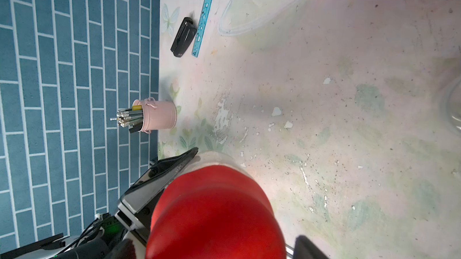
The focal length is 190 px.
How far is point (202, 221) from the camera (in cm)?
8.5
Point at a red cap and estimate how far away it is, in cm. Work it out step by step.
Pixel: (215, 254)
Edge pixels: (151, 233), (281, 233)
Apparent size = 281 − 151 = 130 px
True size ≈ 5.9 cm
Depth = focal length × true size / apparent size = 190 × 5.9 / 130 = 8.6 cm
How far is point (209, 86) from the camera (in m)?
0.529
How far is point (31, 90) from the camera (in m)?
0.534
